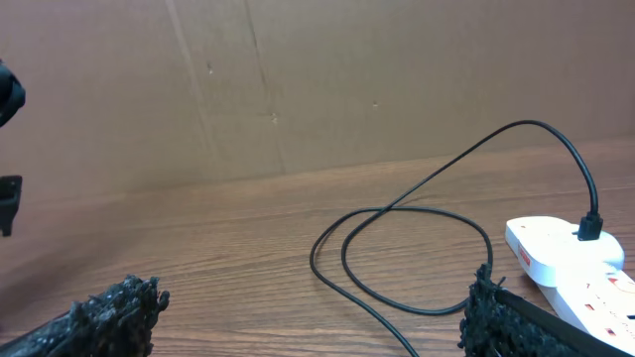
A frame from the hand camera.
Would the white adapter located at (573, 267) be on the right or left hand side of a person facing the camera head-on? Left
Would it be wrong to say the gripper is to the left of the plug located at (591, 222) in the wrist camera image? No
